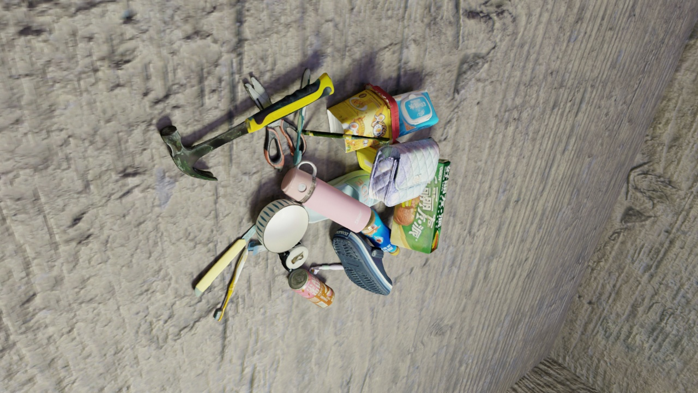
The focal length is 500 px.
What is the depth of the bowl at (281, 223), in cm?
105.7
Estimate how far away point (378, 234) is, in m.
1.296
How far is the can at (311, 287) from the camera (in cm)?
125.4
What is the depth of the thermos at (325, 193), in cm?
106.8
